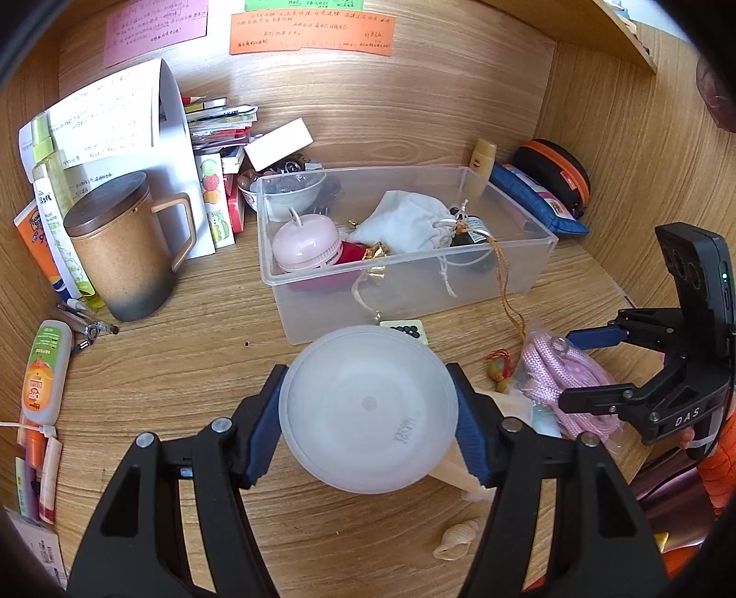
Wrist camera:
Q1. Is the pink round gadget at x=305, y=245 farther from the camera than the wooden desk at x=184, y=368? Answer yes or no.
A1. Yes

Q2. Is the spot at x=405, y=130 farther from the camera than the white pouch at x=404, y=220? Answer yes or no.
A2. Yes

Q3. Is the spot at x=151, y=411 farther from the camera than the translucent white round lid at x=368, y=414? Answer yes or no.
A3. Yes

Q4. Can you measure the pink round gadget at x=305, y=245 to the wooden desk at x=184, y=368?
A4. 135 millimeters

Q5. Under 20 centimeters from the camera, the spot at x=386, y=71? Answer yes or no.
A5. No

